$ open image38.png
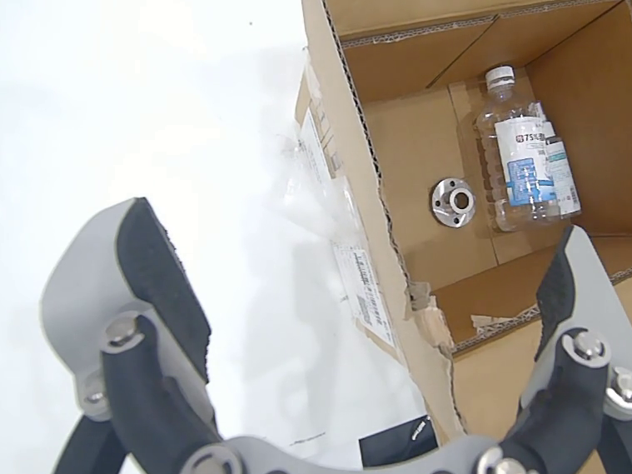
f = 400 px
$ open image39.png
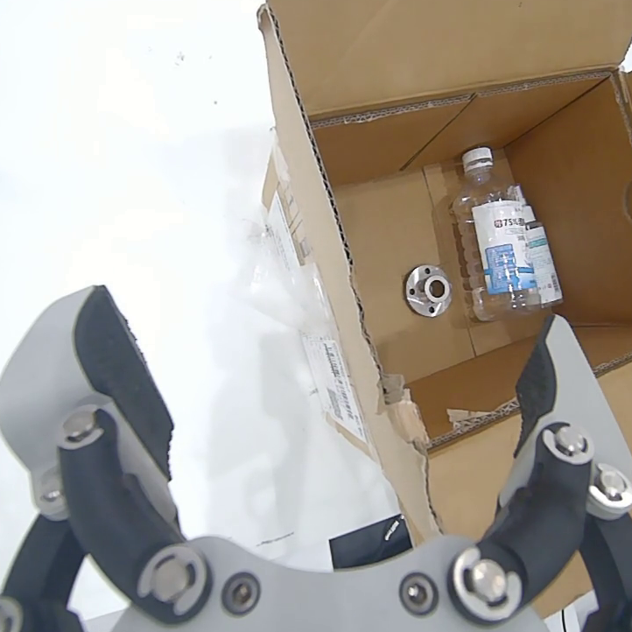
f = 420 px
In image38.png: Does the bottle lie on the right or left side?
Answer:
right
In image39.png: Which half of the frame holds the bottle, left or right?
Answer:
right
